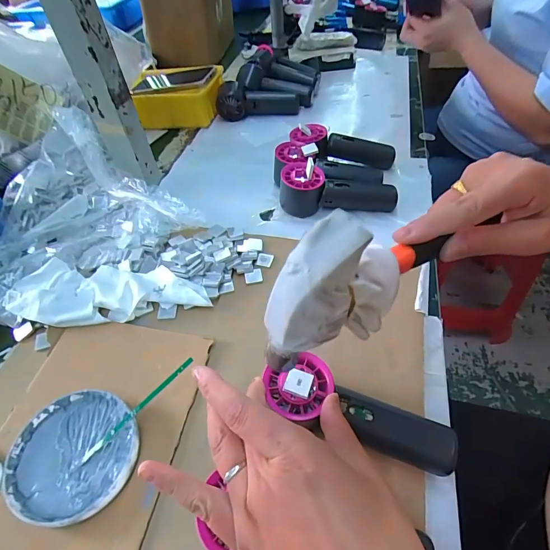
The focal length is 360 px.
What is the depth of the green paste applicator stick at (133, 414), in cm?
31.0
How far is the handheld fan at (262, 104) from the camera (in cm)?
68.5
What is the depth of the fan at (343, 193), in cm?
48.0
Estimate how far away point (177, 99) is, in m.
0.661
